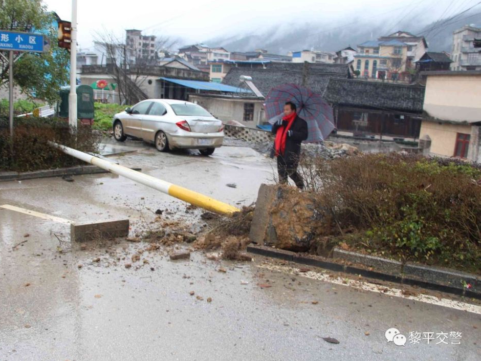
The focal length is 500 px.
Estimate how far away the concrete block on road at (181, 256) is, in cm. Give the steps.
Opposite edges: (169, 257), (190, 254)
True span: about 22.9 cm
Span in pixels = sqrt((190 - 169)^2 + (257 - 254)^2) = 21 px
Distance = focal length * true span / span in pixels = 500 * 22.9 / 21 = 545.2 cm
